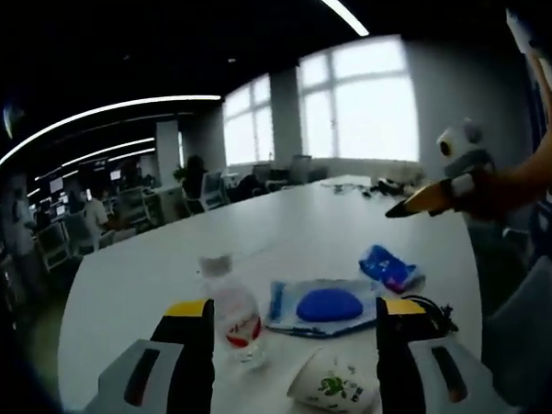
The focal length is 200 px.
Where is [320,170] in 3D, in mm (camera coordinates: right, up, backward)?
(650, 551, -2815)

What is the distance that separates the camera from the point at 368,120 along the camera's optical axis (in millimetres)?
2079

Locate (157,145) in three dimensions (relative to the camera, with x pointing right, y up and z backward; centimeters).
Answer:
(-333.2, 175.1, -453.4)

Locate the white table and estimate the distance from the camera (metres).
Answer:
[288, 221], 0.759 metres

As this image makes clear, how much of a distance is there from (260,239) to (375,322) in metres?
0.445

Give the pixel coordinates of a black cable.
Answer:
(431, 308)

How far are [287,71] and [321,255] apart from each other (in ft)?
10.828

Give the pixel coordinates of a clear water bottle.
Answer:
(233, 318)

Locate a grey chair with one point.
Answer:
[527,331]

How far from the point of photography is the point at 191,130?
5.676 metres

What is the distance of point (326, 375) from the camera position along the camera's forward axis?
0.173 meters

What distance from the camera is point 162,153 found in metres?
4.676

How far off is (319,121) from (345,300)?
2768 millimetres

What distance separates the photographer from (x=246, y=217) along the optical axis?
2.881 ft

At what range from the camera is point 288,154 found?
3.163 meters

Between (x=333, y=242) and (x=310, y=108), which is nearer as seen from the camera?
(x=333, y=242)

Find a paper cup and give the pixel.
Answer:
(336, 385)

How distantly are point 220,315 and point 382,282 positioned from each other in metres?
0.317

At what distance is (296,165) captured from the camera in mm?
2396

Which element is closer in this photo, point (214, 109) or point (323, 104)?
point (323, 104)

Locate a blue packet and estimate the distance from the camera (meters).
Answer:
(388, 267), 0.355 meters

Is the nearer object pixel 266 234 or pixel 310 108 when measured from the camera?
pixel 266 234

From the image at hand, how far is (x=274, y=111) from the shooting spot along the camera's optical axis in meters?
3.162
